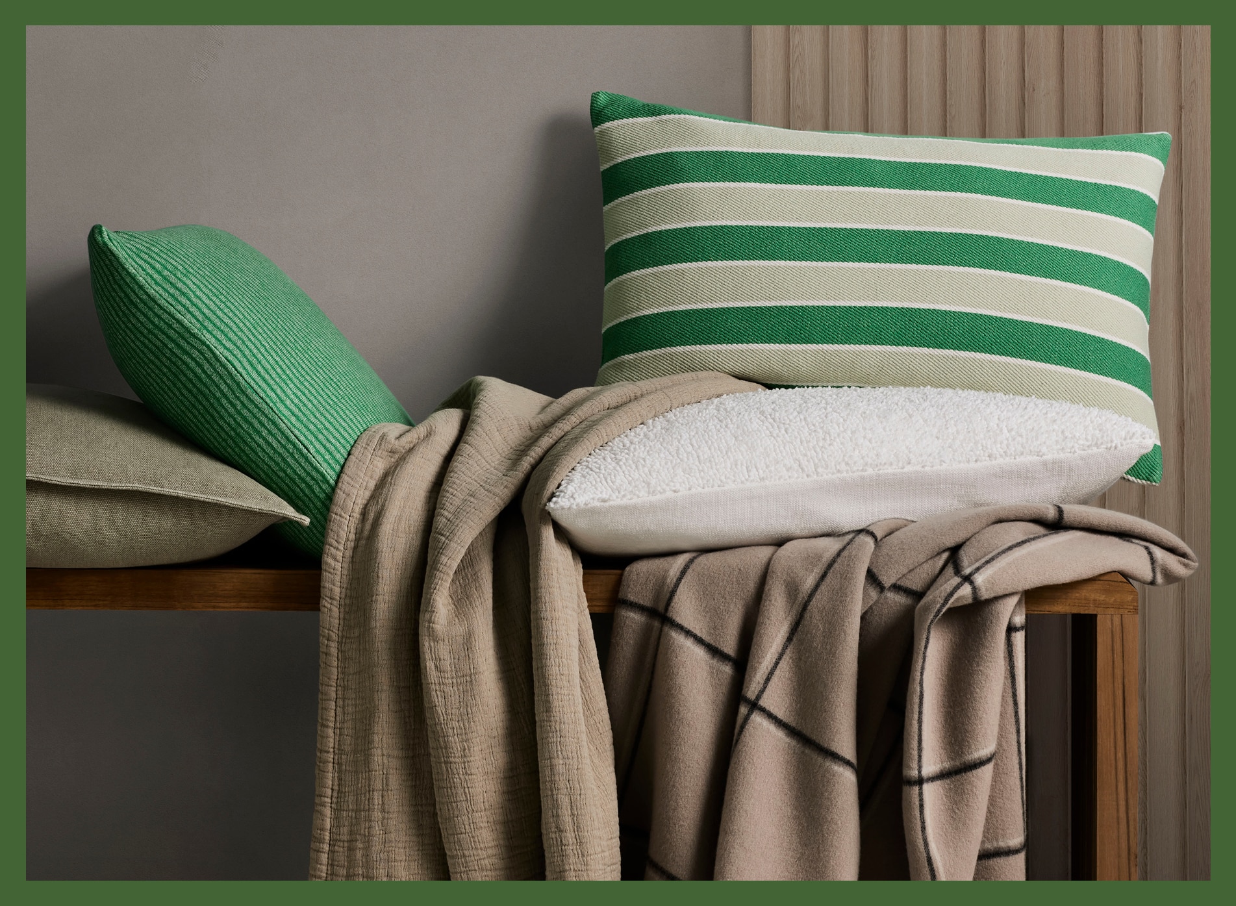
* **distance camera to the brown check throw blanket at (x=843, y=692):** 84 cm
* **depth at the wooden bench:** 87 cm
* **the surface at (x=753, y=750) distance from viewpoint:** 85 cm
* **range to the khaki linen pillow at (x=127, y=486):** 91 cm
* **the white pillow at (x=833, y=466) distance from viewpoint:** 92 cm
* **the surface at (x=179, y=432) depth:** 98 cm
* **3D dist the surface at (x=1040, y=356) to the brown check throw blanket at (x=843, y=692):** 56 cm
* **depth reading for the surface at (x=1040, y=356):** 124 cm
